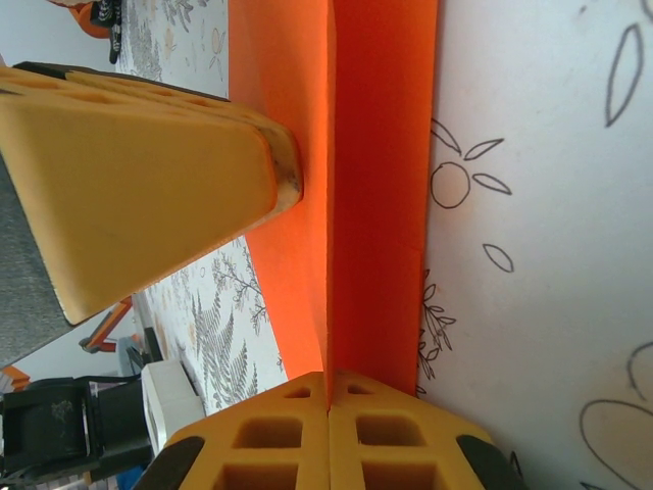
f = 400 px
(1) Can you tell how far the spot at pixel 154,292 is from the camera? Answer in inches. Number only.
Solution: 17.2
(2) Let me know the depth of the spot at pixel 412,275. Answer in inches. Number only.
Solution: 3.0
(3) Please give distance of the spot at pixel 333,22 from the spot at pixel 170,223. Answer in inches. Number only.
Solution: 1.9
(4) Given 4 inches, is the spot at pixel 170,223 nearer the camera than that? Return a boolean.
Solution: true
